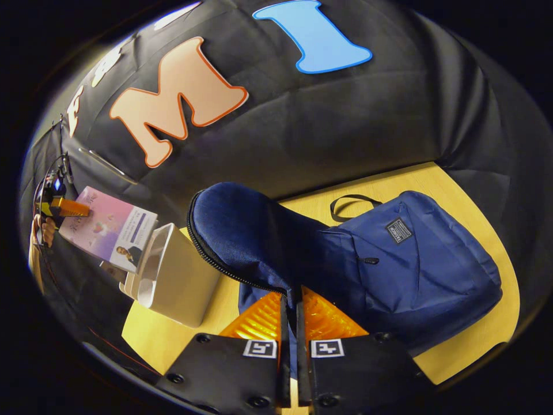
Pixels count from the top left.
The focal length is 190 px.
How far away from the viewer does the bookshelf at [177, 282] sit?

I'd say 34.3 centimetres.

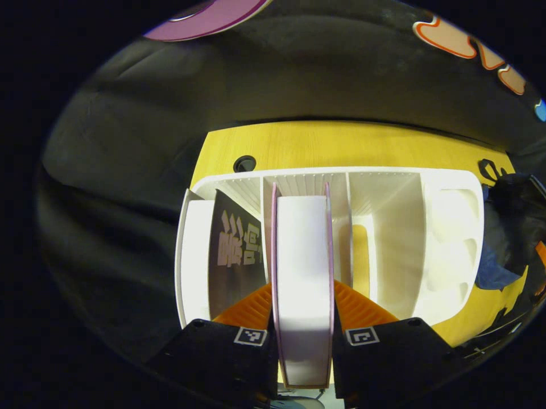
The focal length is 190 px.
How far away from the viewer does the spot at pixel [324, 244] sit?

I'd say 10.2 centimetres.

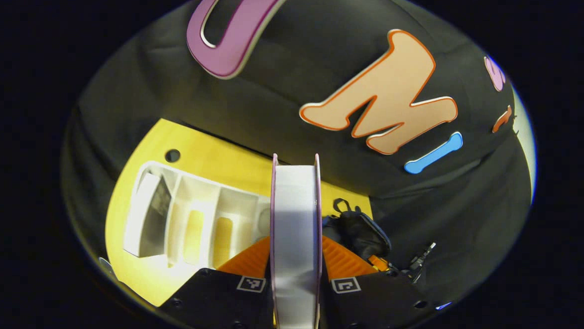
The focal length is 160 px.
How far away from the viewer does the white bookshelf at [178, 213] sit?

I'd say 34.5 centimetres.

